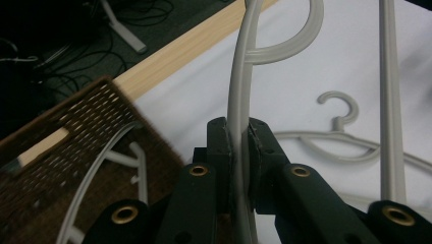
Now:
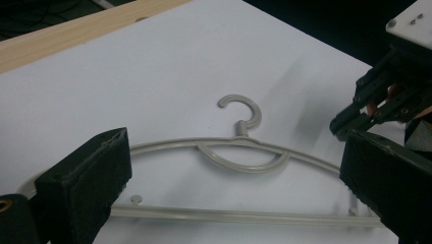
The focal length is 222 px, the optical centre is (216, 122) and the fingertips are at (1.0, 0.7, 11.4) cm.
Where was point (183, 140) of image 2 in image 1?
[288, 132]
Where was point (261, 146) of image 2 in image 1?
[355, 141]
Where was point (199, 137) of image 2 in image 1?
[301, 130]
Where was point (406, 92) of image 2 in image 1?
out of view
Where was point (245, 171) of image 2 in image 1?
[338, 160]
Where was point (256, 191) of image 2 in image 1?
[347, 177]
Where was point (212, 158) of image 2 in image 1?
[311, 147]
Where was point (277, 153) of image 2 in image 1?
[371, 147]
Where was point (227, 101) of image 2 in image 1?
[326, 97]
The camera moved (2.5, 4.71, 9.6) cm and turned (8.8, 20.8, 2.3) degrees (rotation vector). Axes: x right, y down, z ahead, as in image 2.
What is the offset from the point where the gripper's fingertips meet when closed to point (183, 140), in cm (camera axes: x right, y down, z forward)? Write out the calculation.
Match in image 1: (288, 132)
Lens distortion: small
Without the rotation = (288, 132) rotated by (-8.8, -20.8, -2.3) degrees = (206, 164)
Parallax in y = 164 − 140 = 24 px
Pixels from centre = 164 − 122 = 42 px
Depth = (focal length × move down − pixels from centre × move ahead) / parallax = (222 × 4.71 − 42 × 9.6) / 24 = (1045.62 − 403.2) / 24 = 642.42 / 24 = 26.8 cm
Right of the camera ≈ -3.9 cm
Down from the camera ≈ 2.3 cm
Offset = (right, down, depth) − fingertips = (-3.9, 2.3, 26.8) − (1.0, 0.7, 11.4) = (-4.9, 1.6, 15.4) cm
Would the fingertips close on that exact spot? no
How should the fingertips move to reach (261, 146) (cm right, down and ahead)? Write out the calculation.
Match in image 1: (355, 141)
Lens distortion: small
Without the rotation = (355, 141) rotated by (-8.8, -20.8, -2.3) degrees = (263, 168)
Parallax in y = 168 − 146 = 22 px
Pixels from centre = 168 − 122 = 46 px
Depth = (focal length × move down − pixels from centre × move ahead) / parallax = (222 × 4.71 − 46 × 9.6) / 22 = (1045.62 − 441.6) / 22 = 604.02 / 22 = 27.5 cm
Right of the camera = (x − centre x) × depth / focal length = (261 − 216) × 27.5 / 222 = 5.6 cm
Down from the camera = (y − centre y) × depth / focal length = (146 − 122) × 27.5 / 222 = 3.0 cm
Offset = (right, down, depth) − fingertips = (5.6, 3.0, 27.5) − (1.0, 0.7, 11.4) = (4.6, 2.3, 16.1) cm
Would the fingertips close on that exact spot? no
